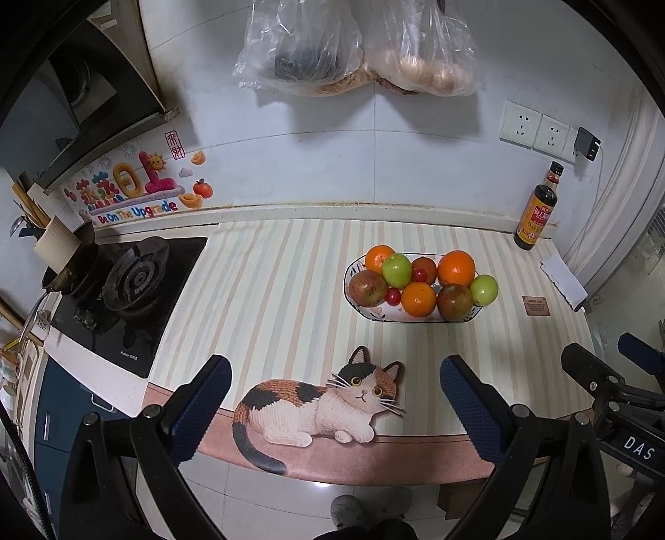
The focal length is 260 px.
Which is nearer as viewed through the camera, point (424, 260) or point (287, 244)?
point (424, 260)

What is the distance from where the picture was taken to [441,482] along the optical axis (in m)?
0.27

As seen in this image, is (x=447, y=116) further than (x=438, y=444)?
Yes

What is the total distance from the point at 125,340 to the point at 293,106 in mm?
636

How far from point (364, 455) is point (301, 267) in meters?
0.38

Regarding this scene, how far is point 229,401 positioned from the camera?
37.6cm

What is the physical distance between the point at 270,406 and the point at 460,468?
1.060 ft

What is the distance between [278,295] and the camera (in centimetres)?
50.0

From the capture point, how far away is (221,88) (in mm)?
359

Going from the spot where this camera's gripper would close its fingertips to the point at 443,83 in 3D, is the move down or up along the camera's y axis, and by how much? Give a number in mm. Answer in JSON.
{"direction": "up", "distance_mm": 314}

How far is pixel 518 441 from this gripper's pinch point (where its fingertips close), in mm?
99

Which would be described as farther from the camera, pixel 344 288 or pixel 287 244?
pixel 287 244

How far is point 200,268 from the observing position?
22.15 inches

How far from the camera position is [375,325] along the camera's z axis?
0.45 metres

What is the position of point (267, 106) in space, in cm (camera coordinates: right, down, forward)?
(-13.1, -34.3, 40.0)

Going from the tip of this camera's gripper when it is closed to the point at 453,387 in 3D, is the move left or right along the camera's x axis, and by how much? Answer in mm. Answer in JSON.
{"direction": "right", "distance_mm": 51}

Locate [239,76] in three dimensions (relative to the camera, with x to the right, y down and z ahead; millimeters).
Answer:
(-132, -284, 249)

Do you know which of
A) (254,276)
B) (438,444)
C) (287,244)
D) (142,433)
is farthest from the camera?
(287,244)

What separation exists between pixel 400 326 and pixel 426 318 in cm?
4.9

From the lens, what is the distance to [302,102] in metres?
0.39

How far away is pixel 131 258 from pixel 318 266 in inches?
21.81

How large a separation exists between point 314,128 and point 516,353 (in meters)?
0.58

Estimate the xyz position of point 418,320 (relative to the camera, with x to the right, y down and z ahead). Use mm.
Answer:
(150, 69, 435)

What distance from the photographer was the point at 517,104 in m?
0.30

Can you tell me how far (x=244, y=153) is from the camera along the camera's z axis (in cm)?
49.3

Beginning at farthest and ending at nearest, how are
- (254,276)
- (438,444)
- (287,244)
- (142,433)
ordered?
(287,244), (254,276), (438,444), (142,433)

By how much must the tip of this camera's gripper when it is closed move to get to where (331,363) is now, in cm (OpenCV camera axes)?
(-0.4, 10.1, 28.0)
